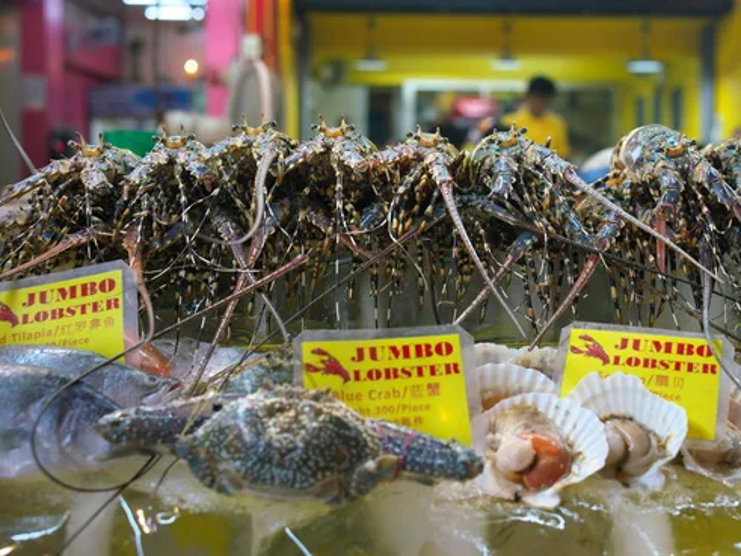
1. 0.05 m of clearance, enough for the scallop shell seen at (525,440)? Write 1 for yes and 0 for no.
0
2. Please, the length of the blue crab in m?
I'd say 0.281 m.
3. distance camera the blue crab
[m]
0.839 m.
